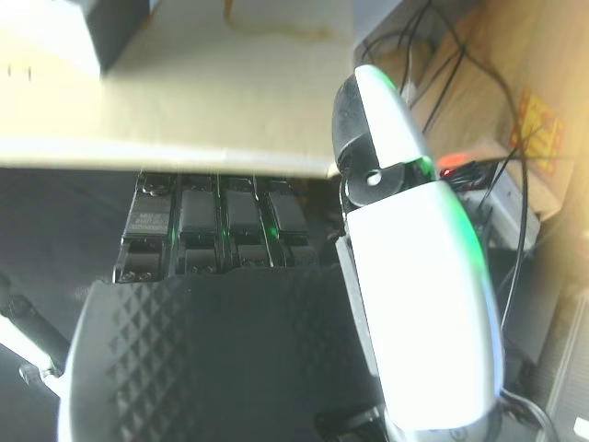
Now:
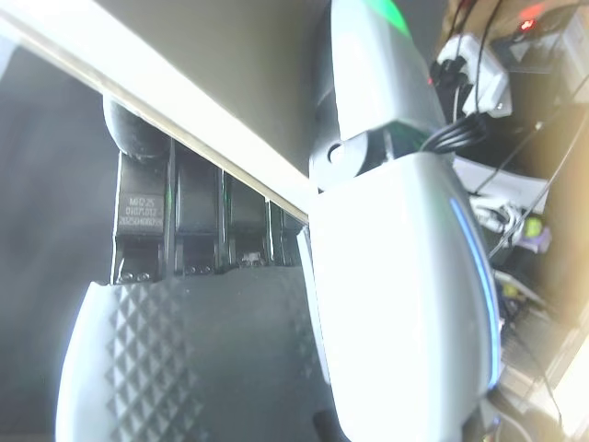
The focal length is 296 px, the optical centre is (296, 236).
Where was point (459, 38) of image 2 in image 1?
hidden
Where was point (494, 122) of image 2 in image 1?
hidden
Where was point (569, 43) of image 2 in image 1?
[497, 200]
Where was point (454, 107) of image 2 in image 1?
hidden
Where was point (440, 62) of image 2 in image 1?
hidden
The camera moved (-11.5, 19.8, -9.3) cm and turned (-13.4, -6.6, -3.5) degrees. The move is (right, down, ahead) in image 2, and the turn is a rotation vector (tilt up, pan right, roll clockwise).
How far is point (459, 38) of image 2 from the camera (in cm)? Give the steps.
Match in image 1: hidden, so can't triangulate
Depth by eye ≈ 63.0 cm
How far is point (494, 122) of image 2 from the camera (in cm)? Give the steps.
Match in image 1: hidden, so can't triangulate
Depth by eye ≈ 70.0 cm
